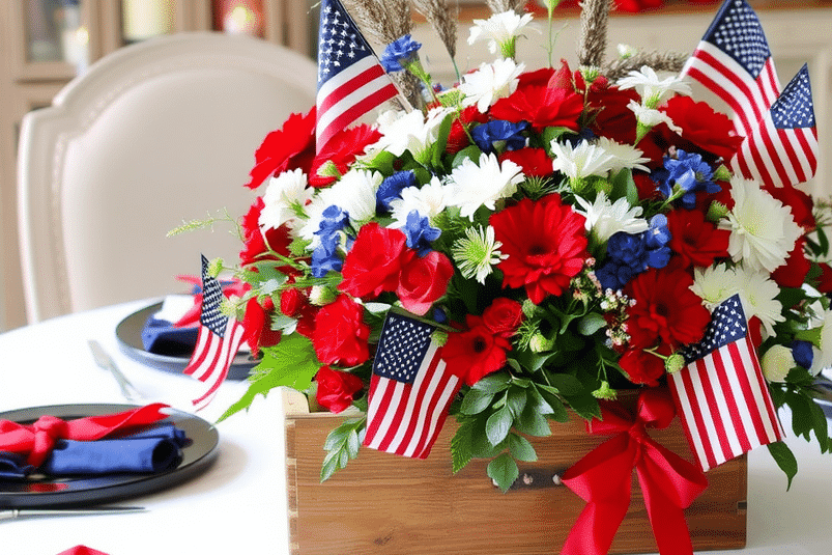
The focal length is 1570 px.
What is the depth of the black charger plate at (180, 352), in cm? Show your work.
Edge pixels: (129, 314), (243, 380)
Actual span parallel to the image plane ≈ 14.1 cm
Apparent span = √((243 - 129)² + (380 - 314)²) = 132 px
Distance = focal length × actual span / apparent span = 1570 × 14.1 / 132 = 167.7 cm
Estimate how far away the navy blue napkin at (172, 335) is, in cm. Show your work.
Edge pixels: (142, 329), (195, 345)
Actual span parallel to the image plane ≈ 6.0 cm
Apparent span = √((195 - 142)² + (345 - 329)²) = 55 px
Distance = focal length × actual span / apparent span = 1570 × 6.0 / 55 = 171.3 cm
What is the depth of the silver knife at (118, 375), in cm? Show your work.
Edge pixels: (88, 340), (138, 404)
Actual span parallel to the image plane ≈ 8.6 cm
Apparent span = √((138 - 88)² + (404 - 340)²) = 81 px
Distance = focal length × actual span / apparent span = 1570 × 8.6 / 81 = 166.7 cm
